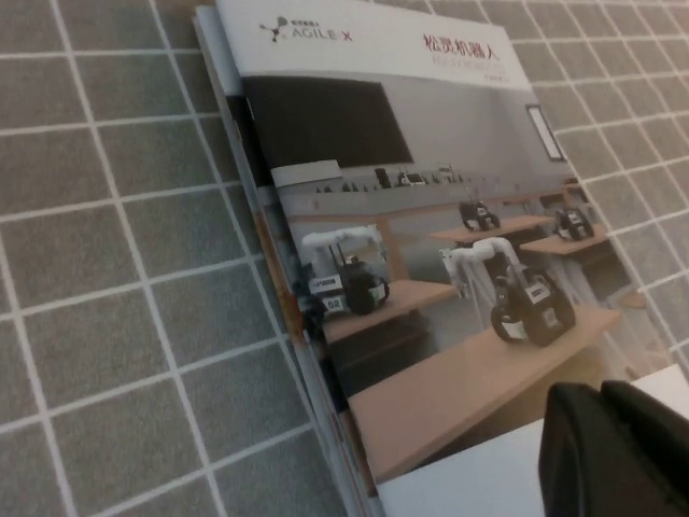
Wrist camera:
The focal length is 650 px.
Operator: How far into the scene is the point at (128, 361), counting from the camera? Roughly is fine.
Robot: around 284 mm
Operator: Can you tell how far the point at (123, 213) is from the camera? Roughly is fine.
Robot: around 318 mm
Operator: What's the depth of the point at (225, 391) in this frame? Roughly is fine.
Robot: around 296 mm
